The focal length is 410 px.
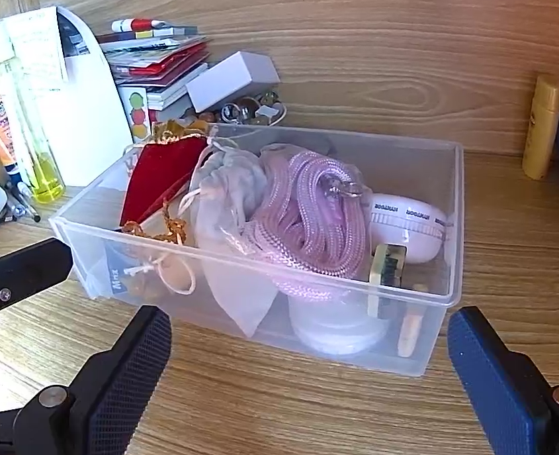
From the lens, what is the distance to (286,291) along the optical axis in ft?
0.67

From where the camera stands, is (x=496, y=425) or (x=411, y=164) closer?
(x=496, y=425)

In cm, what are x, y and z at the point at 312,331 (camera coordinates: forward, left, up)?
(21.9, -1.8, -5.7)

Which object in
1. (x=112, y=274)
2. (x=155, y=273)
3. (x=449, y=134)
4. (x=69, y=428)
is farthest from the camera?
(x=449, y=134)

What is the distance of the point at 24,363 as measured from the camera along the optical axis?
24.8 centimetres

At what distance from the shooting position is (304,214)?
23.8 cm

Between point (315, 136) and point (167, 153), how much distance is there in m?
0.12

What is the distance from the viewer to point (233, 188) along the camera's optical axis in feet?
0.76

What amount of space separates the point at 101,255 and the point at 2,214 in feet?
0.88

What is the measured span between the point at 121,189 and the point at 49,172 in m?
0.18

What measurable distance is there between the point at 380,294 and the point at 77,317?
23.2 cm

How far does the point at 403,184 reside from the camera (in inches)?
12.35

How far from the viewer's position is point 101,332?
0.27m

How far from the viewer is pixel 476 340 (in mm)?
89

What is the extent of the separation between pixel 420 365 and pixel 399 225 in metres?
0.09

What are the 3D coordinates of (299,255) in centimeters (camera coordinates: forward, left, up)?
(20.4, -1.0, -1.4)

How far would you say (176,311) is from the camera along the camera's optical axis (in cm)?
26.6

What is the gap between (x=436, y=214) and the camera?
24.7cm

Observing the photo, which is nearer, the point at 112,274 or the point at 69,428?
the point at 69,428

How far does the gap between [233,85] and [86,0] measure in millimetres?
275

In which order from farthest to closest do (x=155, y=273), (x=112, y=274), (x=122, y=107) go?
(x=122, y=107)
(x=112, y=274)
(x=155, y=273)

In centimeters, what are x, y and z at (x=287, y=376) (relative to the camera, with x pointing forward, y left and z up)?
(23.1, -0.4, -8.8)
